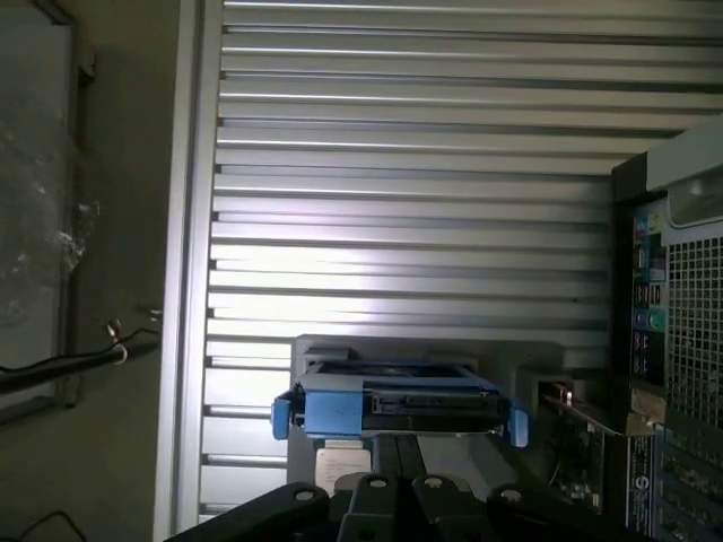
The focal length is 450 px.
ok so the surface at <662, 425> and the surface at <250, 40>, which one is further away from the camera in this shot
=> the surface at <250, 40>
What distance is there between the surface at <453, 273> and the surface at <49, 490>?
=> approximately 1.372 metres
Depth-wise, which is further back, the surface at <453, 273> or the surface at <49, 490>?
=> the surface at <49, 490>
